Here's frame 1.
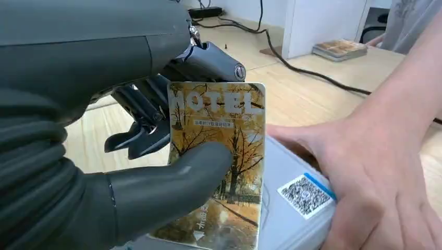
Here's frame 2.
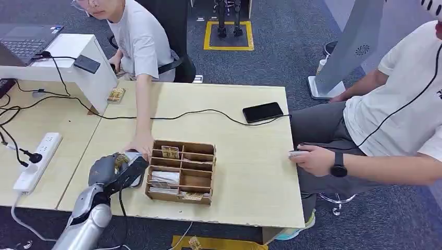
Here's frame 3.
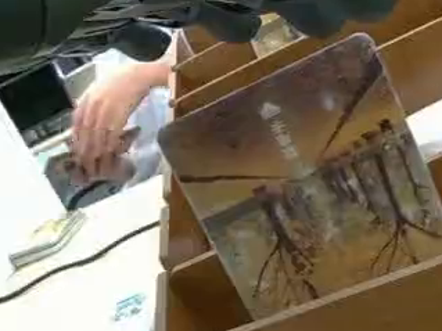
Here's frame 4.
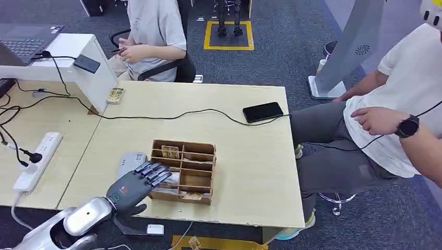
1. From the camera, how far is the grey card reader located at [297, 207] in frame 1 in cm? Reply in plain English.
Maybe 10.7 cm.
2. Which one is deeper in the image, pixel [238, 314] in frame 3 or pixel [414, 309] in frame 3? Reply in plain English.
Pixel [238, 314] in frame 3, it's more distant.
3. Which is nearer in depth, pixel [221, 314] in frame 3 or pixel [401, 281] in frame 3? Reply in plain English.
The nearer one is pixel [401, 281] in frame 3.
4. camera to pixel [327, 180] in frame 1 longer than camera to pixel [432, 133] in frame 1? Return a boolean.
false
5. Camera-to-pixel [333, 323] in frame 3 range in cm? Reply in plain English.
Depth: 11.6 cm.
